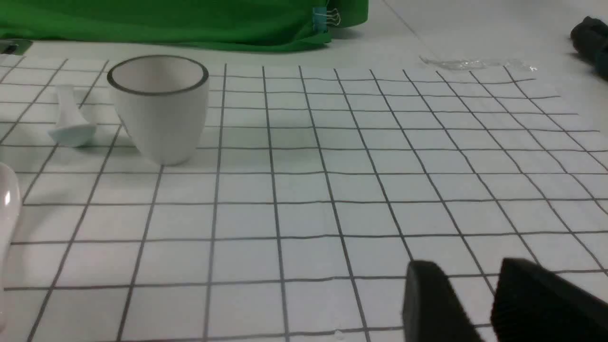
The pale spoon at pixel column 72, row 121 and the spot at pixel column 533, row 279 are 415 millimetres apart.
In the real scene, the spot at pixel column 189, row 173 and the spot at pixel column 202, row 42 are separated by 288 millimetres, point to point.
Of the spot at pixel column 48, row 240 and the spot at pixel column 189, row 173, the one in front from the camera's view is the spot at pixel column 48, row 240.
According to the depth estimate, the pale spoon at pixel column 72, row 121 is 402 millimetres from the camera.
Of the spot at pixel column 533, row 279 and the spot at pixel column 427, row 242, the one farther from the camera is the spot at pixel column 427, row 242.
